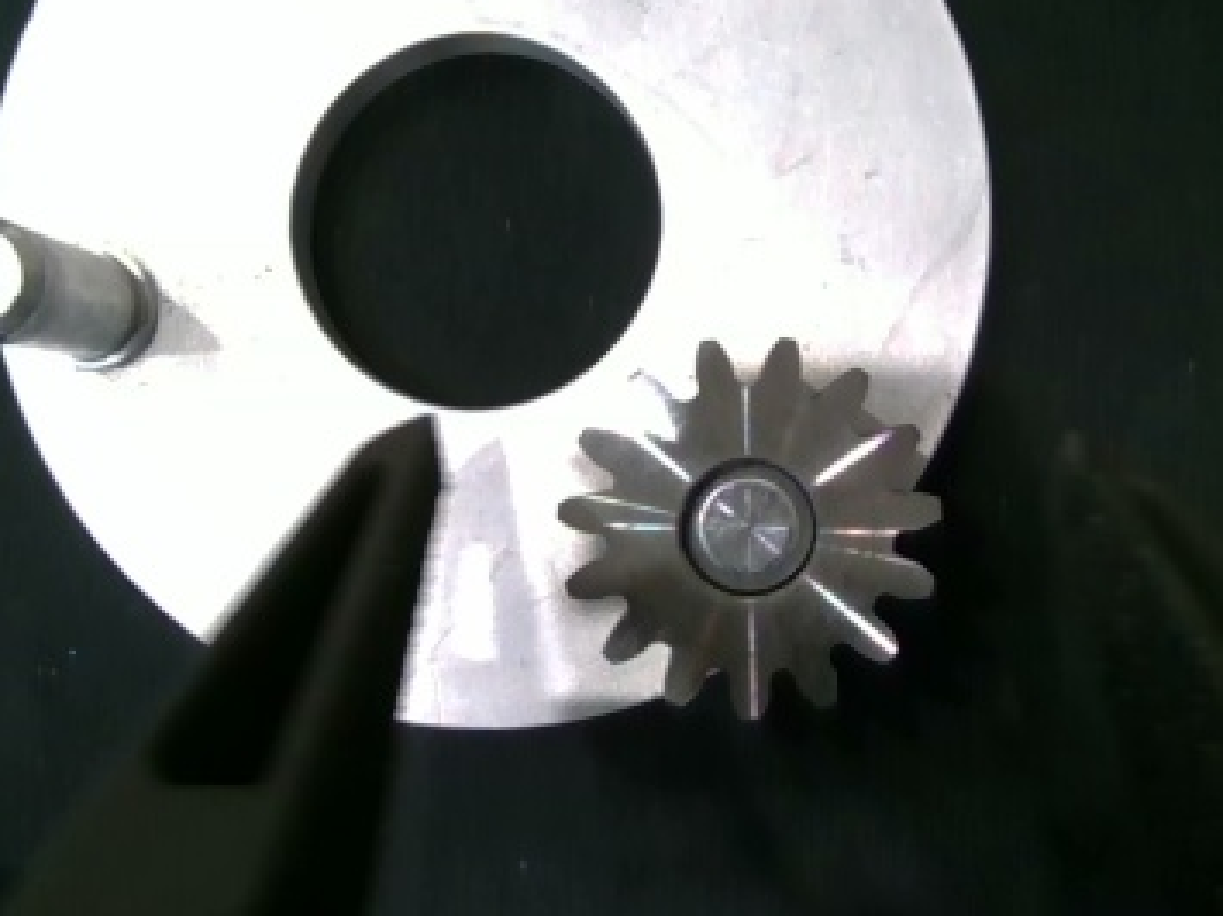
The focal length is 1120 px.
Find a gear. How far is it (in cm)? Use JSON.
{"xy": [759, 507], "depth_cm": 12.5}
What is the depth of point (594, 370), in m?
0.150
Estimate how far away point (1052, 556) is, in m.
0.155
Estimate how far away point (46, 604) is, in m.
0.161
